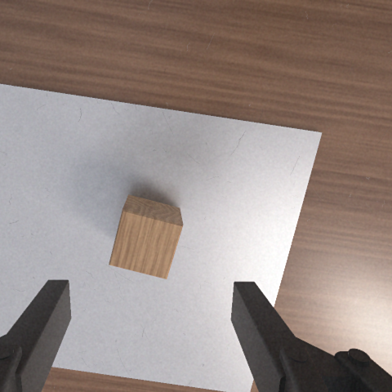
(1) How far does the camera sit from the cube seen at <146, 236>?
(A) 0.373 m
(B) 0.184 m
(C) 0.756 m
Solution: (B)
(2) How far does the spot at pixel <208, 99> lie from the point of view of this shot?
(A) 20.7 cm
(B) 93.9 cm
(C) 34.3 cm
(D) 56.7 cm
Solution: (A)
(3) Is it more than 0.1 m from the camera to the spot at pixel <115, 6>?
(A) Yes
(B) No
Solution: (A)
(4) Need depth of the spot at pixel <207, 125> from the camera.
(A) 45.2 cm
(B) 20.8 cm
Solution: (B)
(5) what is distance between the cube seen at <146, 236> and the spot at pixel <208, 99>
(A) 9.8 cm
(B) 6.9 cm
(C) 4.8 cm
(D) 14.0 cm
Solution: (A)
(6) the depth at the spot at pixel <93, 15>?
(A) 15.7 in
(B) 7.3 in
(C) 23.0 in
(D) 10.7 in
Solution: (B)
